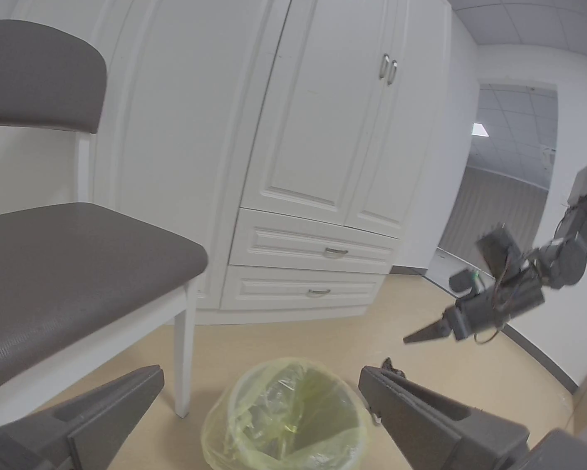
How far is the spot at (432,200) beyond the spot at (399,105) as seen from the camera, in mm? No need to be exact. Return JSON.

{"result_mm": 1210}

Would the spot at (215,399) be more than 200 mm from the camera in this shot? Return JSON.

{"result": true}

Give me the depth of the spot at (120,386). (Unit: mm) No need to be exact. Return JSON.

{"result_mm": 50}

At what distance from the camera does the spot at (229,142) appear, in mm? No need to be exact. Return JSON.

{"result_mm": 531}

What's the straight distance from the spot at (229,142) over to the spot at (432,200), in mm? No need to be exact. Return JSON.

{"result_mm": 2071}

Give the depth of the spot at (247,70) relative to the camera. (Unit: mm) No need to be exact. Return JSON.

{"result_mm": 486}

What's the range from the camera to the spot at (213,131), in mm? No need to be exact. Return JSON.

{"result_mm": 503}

